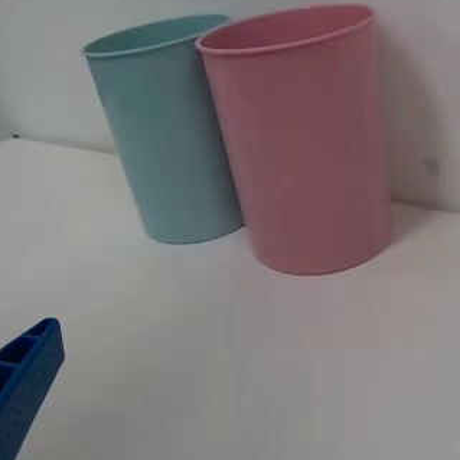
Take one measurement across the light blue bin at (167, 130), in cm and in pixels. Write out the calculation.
True span ~ 26.4 cm
Edges: (154, 22), (171, 244)
Span in pixels = sqrt((171 - 154)**2 + (244 - 22)**2) = 223 px
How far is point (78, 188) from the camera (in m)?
0.83
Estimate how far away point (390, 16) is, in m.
0.54
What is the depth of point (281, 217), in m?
0.52
